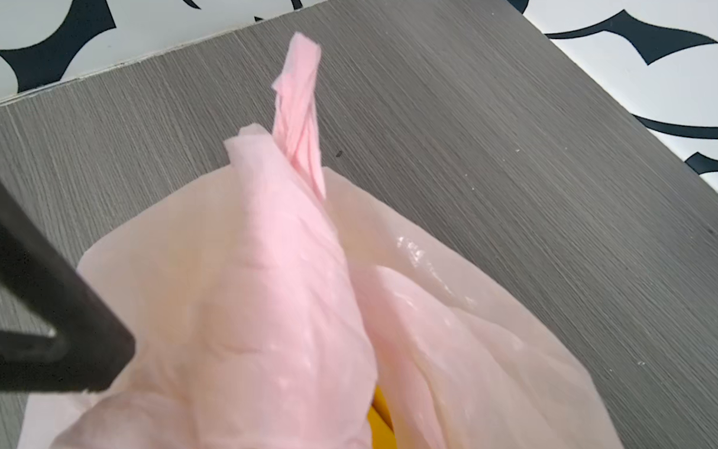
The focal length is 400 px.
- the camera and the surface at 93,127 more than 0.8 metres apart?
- no
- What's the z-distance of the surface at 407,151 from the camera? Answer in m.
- Depth: 0.40 metres.
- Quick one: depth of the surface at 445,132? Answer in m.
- It's about 0.42 metres away.
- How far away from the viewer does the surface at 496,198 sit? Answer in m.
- I'd estimate 0.39 metres.
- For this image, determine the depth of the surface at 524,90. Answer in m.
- 0.47 metres.
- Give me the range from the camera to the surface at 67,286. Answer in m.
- 0.07 metres.
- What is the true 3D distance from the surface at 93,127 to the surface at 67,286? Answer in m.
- Estimated: 0.35 metres.
